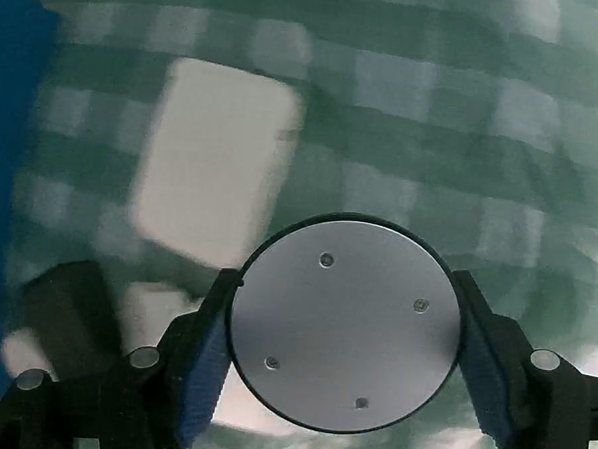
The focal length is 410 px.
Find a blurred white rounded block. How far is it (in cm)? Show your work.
Location: (215, 172)
Edge pixels: (183, 256), (245, 71)
Size in the image = √((245 - 183)² + (256 - 71)²) = 195 px
Actual size ≈ 8.4 cm
Distance from the camera = focal length · actual size / size in the image = 410 · 8.4 / 195 = 17.7 cm
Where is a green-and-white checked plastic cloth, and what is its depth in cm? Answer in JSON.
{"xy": [595, 172], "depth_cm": 17.2}
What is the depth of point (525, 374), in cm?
7.0
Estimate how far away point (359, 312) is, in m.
0.10
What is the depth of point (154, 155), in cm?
17.3
